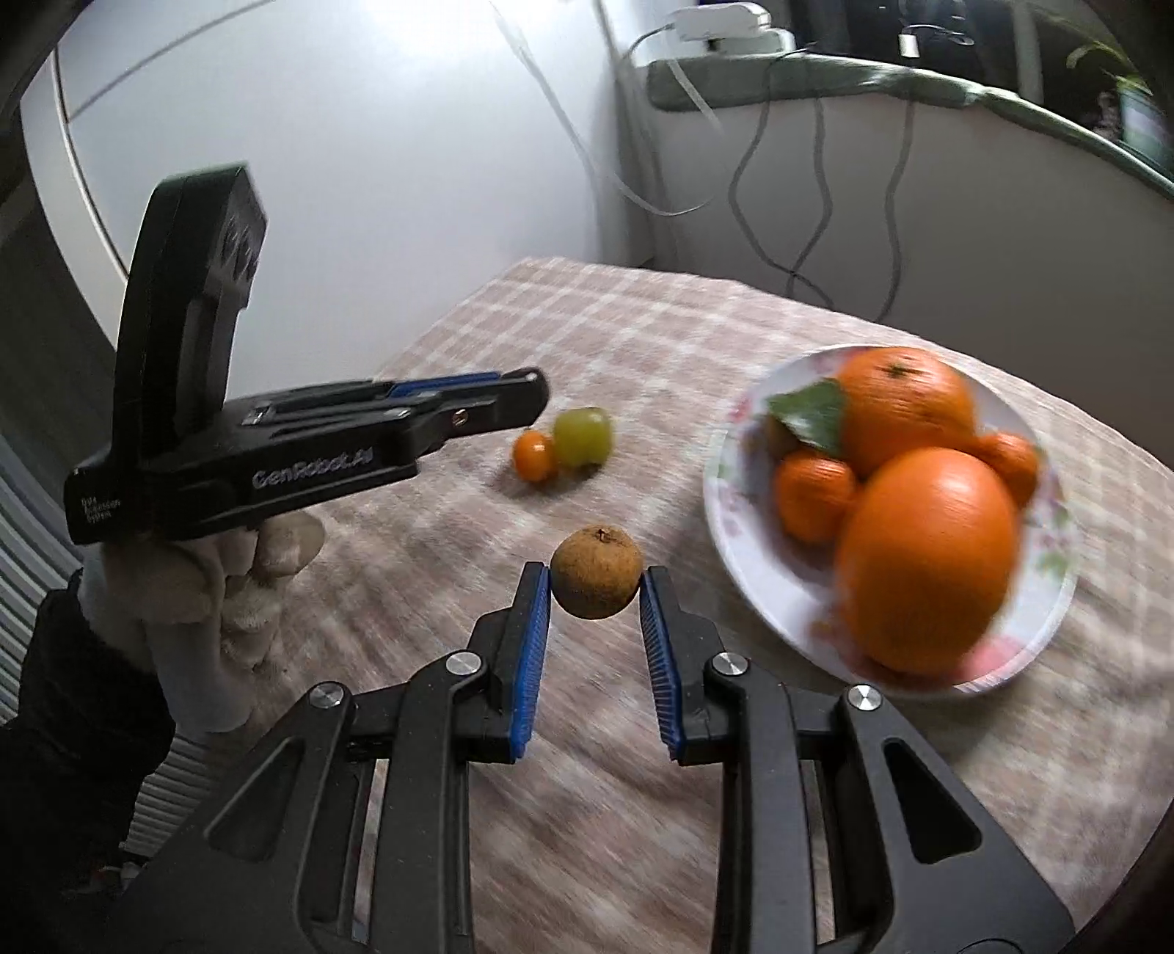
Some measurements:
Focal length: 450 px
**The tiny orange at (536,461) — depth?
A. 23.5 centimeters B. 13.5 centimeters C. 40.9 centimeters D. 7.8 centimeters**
A.

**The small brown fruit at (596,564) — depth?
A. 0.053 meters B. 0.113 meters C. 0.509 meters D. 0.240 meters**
B.

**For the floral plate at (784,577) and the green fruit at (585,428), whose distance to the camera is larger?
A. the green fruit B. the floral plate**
A.

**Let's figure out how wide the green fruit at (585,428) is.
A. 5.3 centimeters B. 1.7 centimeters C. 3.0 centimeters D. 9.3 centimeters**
C.

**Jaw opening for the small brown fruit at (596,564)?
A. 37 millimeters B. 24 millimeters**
B.

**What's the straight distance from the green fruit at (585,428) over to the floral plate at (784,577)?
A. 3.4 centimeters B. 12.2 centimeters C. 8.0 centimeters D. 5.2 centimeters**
B.

